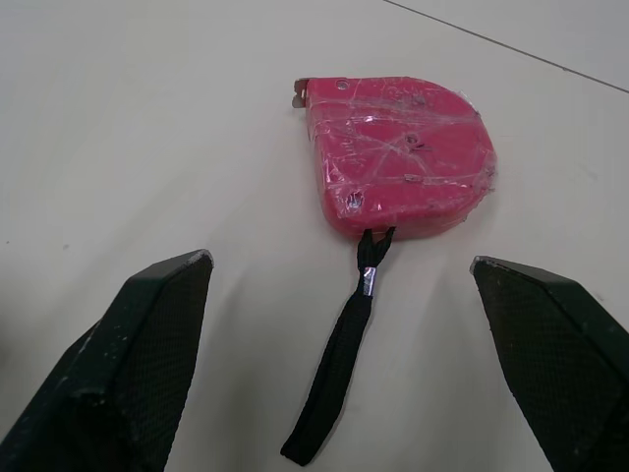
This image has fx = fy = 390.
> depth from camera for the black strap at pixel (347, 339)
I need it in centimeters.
~10.7 cm.
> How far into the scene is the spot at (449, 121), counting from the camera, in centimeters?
~13.1 cm.
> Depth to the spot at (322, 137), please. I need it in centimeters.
~12.7 cm.
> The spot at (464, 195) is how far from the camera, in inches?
~4.6 in.
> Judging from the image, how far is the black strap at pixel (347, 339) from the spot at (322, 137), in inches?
~2.6 in.
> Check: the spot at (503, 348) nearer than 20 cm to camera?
Yep.
